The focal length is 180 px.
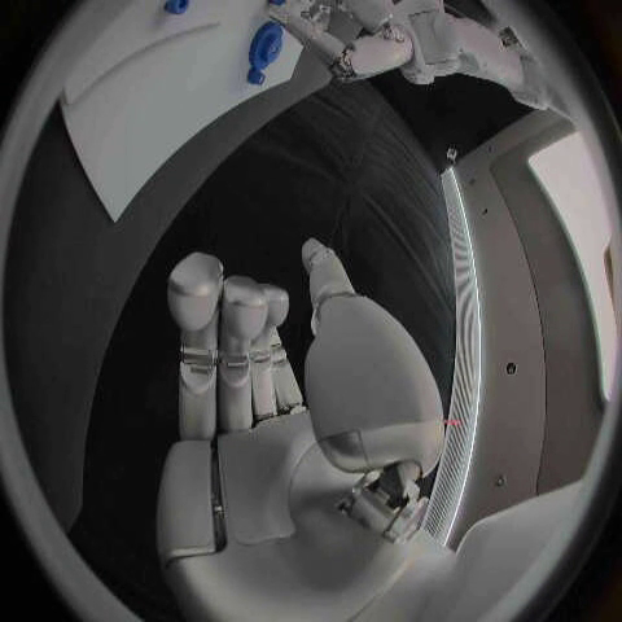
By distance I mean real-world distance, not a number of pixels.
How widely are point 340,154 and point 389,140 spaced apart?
0.86 m

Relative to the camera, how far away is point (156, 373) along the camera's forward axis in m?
0.33

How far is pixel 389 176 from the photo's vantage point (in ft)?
3.53

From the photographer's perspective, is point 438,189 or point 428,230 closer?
point 428,230

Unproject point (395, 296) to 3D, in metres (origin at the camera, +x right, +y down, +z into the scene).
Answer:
(0.482, -0.063, 0.866)

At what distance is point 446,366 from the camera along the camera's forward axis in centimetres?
100.3

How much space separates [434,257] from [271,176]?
4.244 ft

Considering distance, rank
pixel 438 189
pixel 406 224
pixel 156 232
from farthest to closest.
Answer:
pixel 438 189, pixel 406 224, pixel 156 232

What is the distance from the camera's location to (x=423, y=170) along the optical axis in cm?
147.2

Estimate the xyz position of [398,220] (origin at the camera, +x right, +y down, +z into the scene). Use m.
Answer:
(0.613, -0.479, 1.010)

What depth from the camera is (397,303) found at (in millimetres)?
860

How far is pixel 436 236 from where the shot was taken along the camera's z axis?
1250 millimetres

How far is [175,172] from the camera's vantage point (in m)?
0.17

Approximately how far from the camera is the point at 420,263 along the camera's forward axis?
41.00 inches

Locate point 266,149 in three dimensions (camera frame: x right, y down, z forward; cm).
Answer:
(-18.6, -60.2, 67.3)

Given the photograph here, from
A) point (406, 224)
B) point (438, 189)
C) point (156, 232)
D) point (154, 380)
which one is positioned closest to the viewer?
point (156, 232)

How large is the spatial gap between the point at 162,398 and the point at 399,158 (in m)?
1.99

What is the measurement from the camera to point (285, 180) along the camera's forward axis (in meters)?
0.69

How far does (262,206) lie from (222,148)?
0.39 meters

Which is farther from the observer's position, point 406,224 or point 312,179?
point 406,224

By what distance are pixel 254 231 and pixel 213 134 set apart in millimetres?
400

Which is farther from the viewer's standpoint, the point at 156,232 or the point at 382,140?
the point at 382,140

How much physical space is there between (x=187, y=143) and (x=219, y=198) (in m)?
0.44
